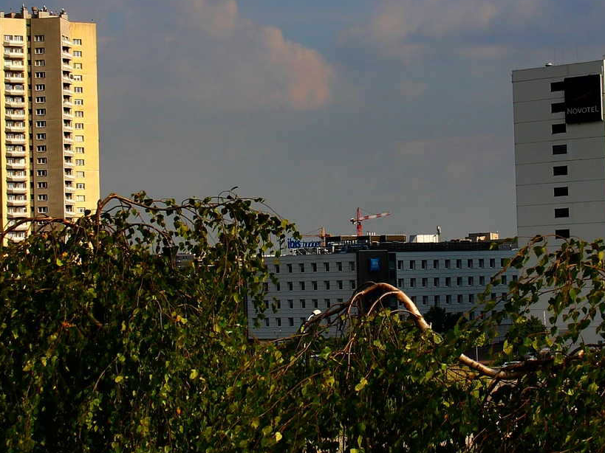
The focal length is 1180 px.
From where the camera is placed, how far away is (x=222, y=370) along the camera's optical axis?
923cm

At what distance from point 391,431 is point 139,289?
2673 millimetres

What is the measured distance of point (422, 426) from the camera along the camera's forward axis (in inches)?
276

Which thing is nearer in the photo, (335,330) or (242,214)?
(335,330)

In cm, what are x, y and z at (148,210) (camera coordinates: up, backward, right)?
(13, -979, -125)

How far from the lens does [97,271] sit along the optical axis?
933 cm

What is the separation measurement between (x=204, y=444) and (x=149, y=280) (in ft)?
4.70

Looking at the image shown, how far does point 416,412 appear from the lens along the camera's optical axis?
7132mm

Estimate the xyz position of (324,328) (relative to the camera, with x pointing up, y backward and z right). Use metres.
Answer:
(-0.71, -8.18, 0.16)

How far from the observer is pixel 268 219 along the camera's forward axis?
9.89 m

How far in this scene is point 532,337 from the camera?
7.06 meters

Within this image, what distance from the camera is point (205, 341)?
9.31 metres

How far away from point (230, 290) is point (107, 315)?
1.07 meters

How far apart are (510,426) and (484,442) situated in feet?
0.59

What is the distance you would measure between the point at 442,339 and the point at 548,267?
0.85 metres

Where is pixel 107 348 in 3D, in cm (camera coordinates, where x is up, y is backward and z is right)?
(-93, -905, -147)

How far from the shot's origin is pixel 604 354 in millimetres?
6715

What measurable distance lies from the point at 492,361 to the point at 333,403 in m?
1.02

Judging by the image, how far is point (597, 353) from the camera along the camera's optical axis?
6744mm
